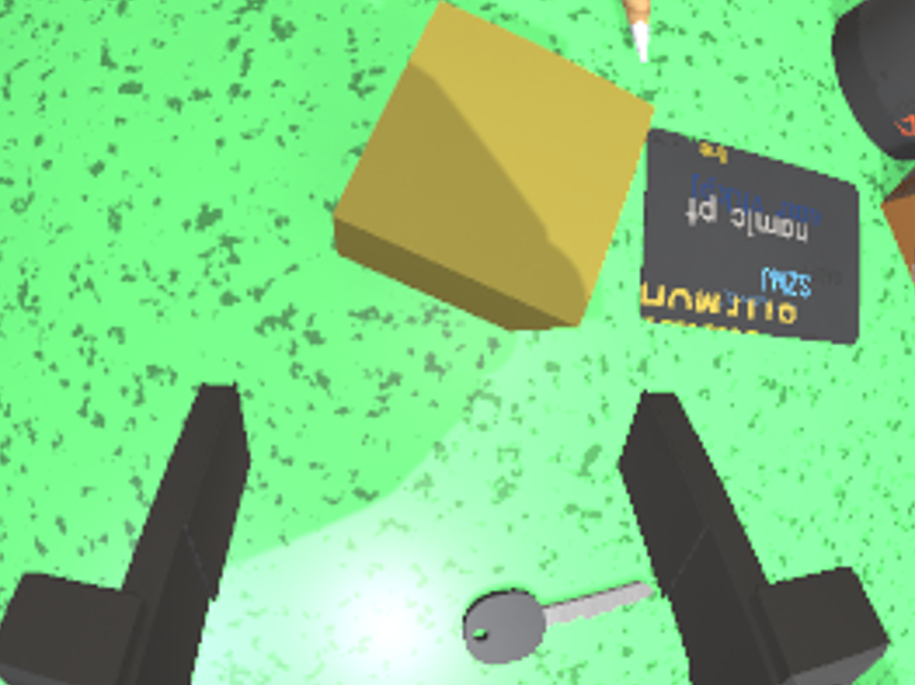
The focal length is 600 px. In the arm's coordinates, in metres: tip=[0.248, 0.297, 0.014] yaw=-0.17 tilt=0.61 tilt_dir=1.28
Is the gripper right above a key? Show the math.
Key: pixel (530, 620)
Going straight down, the gripper lands at: (410, 400)
Offset right in the image ≈ 0.032 m
Offset up in the image ≈ -0.058 m
Image right, in the arm's axes = (cos(yaw), sin(yaw)) = (cos(-0.17), sin(-0.17)) = (0.986, -0.169)
Image up, in the arm's axes = (-sin(yaw), cos(yaw)) = (0.169, 0.986)
Move = offset right · image right + offset up · image up = 0.032 · (0.986, -0.169) + (-0.058) · (0.169, 0.986) = (0.022, -0.063) m
Goal = tip + move = (0.248, 0.297) + (0.022, -0.063) = (0.270, 0.234) m
Distance to move = √(0.022² + (-0.063)²) = 0.067 m
Lined up (within 0.02 m)? 0.067 ≥ 0.02, so no
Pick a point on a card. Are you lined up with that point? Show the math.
Card: pixel (746, 241)
Going straight down, the gripper lands at: (410, 400)
Offset right in the image ≈ 0.095 m
Offset up in the image ≈ 0.043 m
Image right, in the arm's axes = (cos(yaw), sin(yaw)) = (cos(-0.17), sin(-0.17)) = (0.986, -0.169)
Image up, in the arm's axes = (-sin(yaw), cos(yaw)) = (0.169, 0.986)
Move = offset right · image right + offset up · image up = 0.095 · (0.986, -0.169) + 0.043 · (0.169, 0.986) = (0.101, 0.026) m
Goal = tip + move = (0.248, 0.297) + (0.101, 0.026) = (0.349, 0.323) m
Distance to move = √(0.101² + 0.026²) = 0.104 m
Lined up (within 0.02 m)? 0.104 ≥ 0.02, so no
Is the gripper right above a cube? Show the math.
Cube: pixel (495, 175)
Going straight down, the gripper lands at: (410, 400)
Offset right in the image ≈ 0.009 m
Offset up in the image ≈ 0.043 m
Image right, in the arm's axes = (cos(yaw), sin(yaw)) = (cos(-0.17), sin(-0.17)) = (0.986, -0.169)
Image up, in the arm's axes = (-sin(yaw), cos(yaw)) = (0.169, 0.986)
Move = offset right · image right + offset up · image up = 0.009 · (0.986, -0.169) + 0.043 · (0.169, 0.986) = (0.016, 0.041) m
Goal = tip + move = (0.248, 0.297) + (0.016, 0.041) = (0.264, 0.338) m
Distance to move = √(0.016² + 0.041²) = 0.044 m
Lined up (within 0.02 m)? 0.044 ≥ 0.02, so no
